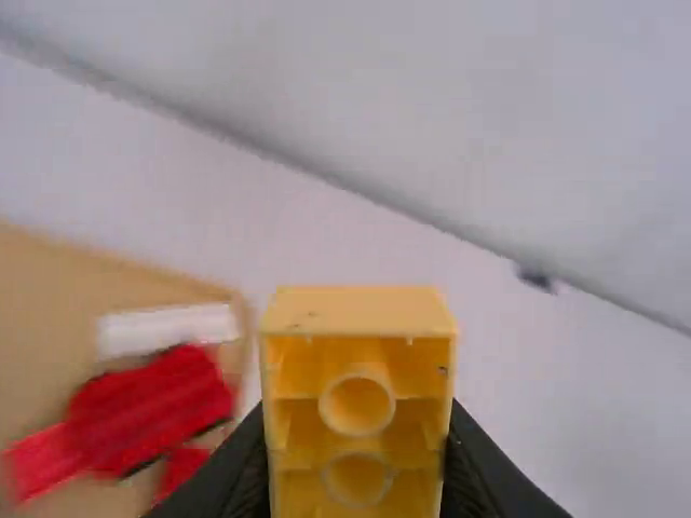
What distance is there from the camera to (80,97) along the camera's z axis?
1.327 feet

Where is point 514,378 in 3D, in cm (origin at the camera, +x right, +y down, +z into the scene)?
(18.0, 13.0, 47.3)

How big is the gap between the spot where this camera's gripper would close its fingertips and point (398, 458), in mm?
21

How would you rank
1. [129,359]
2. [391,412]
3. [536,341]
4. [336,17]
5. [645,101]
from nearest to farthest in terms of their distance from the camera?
[391,412] < [129,359] < [336,17] < [645,101] < [536,341]

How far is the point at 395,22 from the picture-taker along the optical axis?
1.188ft

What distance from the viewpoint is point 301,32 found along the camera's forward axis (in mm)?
371

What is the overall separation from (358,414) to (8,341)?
30.2 cm

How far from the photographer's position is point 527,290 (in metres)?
0.573

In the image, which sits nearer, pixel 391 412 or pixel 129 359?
pixel 391 412

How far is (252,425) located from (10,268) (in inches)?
12.36

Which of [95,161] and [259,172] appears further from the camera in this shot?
[259,172]

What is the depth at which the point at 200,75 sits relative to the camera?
402 mm

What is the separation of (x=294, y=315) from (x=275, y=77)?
0.385 meters

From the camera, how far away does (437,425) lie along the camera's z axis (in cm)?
7.8

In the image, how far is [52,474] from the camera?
9.04 inches

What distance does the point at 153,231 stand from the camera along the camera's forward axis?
1.197ft

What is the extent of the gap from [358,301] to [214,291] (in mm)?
302

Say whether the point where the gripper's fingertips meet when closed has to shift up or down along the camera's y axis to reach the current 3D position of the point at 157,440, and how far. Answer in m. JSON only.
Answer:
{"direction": "down", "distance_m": 0.076}

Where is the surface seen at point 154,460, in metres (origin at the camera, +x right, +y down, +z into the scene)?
(-0.124, 0.122, 0.258)

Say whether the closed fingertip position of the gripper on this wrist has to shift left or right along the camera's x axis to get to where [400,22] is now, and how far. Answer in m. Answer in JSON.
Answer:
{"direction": "right", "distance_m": 0.039}

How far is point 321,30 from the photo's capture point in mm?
369

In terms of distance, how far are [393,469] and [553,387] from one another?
1.605 feet

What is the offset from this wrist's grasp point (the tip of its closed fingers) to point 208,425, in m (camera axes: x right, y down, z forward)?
(-0.097, 0.074, 0.184)

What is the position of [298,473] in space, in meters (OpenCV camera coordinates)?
(-0.010, 0.038, 0.075)

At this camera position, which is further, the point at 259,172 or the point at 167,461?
the point at 259,172

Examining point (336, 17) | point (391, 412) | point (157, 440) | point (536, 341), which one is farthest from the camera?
point (536, 341)

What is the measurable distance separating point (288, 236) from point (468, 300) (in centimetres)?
22.8
